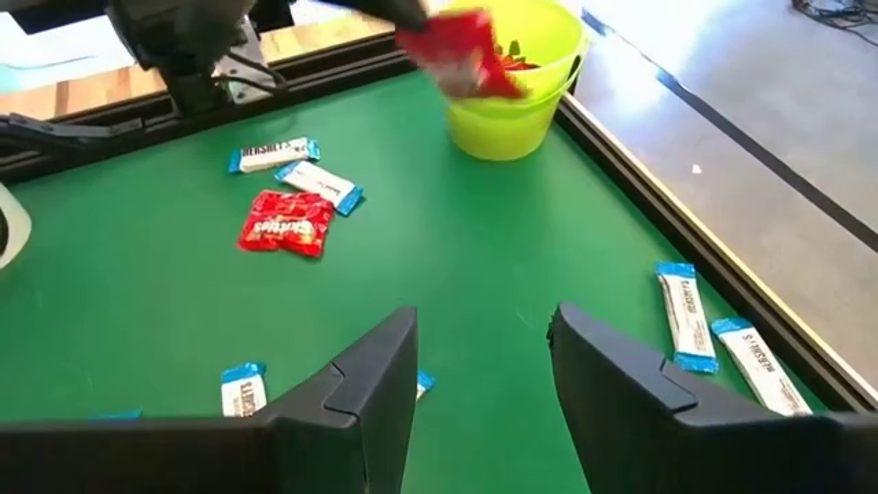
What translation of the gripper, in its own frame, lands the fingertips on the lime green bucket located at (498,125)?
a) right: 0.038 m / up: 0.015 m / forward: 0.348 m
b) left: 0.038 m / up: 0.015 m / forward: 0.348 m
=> a)
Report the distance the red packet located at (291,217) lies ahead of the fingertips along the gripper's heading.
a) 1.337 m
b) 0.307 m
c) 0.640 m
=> b)
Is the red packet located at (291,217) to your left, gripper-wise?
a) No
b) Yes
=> b)
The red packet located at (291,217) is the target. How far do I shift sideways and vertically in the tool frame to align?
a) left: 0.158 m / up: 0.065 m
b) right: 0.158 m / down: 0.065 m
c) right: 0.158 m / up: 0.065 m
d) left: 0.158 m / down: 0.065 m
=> d)
